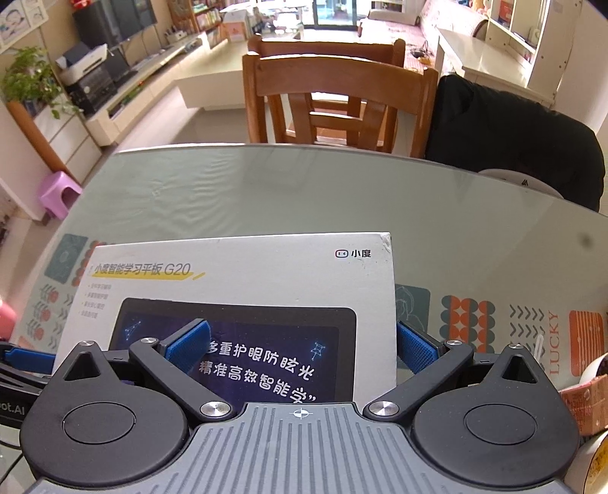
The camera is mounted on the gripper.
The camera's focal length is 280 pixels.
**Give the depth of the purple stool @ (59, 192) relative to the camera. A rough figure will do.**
Roughly 149 cm from the viewpoint.

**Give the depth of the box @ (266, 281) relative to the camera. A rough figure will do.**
Roughly 14 cm from the viewpoint.

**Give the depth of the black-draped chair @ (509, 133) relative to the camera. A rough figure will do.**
Roughly 39 cm from the viewpoint.

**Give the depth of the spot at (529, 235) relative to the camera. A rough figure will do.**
Roughly 34 cm from the viewpoint.

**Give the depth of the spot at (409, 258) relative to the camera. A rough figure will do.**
Roughly 34 cm from the viewpoint.

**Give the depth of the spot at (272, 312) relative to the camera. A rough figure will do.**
Roughly 13 cm from the viewpoint.

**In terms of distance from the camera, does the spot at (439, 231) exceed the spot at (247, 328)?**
Yes.

